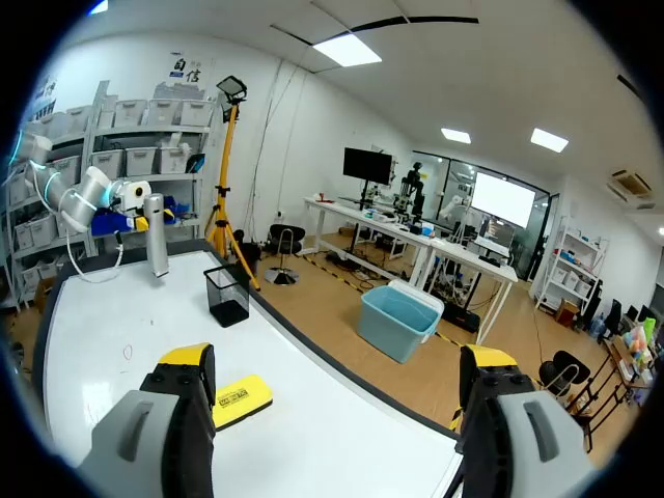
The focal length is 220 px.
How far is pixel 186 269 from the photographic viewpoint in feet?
1.76

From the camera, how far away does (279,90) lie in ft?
7.25

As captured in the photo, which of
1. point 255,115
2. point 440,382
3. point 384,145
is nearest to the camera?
point 440,382

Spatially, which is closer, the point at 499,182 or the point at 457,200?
the point at 499,182

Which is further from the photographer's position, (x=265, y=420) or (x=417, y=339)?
(x=417, y=339)

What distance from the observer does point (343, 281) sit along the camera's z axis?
94.78 inches

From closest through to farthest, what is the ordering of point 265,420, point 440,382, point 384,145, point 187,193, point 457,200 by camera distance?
point 265,420 < point 440,382 < point 187,193 < point 457,200 < point 384,145

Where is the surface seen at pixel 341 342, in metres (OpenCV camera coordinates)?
(0.030, 0.636, 1.479)

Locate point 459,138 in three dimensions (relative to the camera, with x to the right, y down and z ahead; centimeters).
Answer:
(259.7, -247.5, 368.0)

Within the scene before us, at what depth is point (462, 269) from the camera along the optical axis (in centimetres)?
326.7

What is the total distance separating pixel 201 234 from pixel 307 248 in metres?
1.46

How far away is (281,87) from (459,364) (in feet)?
11.83

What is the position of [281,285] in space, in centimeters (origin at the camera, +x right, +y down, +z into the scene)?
(-54.6, 30.9, 207.0)

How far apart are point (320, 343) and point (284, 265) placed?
4.240 feet

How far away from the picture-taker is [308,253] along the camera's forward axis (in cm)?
297.3

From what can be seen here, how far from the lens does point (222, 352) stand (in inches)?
12.69

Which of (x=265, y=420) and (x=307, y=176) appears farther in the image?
(x=307, y=176)

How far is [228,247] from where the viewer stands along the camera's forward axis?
2.17m

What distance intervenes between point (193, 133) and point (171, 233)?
1.09 meters

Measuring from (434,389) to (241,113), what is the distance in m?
3.22

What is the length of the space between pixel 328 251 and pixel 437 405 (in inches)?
98.24

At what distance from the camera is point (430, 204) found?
548.8 cm

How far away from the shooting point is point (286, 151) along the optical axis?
2715 mm
